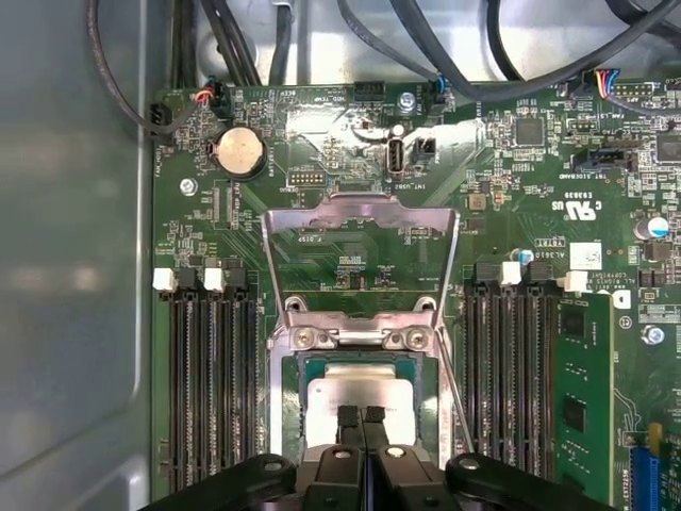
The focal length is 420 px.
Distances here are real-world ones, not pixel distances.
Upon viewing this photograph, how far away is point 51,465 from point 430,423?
0.134 m

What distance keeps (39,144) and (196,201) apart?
6.7 cm

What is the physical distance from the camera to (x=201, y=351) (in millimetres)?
177

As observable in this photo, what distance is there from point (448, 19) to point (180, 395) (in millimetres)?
207

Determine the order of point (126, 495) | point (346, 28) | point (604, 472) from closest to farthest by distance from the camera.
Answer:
1. point (604, 472)
2. point (126, 495)
3. point (346, 28)

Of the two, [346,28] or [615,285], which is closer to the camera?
[615,285]

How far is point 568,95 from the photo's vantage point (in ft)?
0.579

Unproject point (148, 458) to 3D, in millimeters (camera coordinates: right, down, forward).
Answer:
(-82, 86, 181)

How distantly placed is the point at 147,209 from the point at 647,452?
227 mm

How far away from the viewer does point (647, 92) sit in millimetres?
175

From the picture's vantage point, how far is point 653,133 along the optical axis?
175 millimetres

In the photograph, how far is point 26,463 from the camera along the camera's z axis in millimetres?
117

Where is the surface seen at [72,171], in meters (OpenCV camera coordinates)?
(-0.087, -0.029, 0.136)

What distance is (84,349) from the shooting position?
14.2 centimetres

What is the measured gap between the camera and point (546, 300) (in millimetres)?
169

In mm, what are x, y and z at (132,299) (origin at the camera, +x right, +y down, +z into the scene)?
(-85, 16, 173)

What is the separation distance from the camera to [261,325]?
17.9 cm

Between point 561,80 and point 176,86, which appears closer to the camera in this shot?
point 561,80

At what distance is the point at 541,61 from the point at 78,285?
211 mm

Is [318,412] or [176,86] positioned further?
[176,86]

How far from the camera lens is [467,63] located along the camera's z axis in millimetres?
193

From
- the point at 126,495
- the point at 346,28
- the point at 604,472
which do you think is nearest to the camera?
the point at 604,472

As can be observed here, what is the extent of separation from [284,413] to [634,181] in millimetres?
176
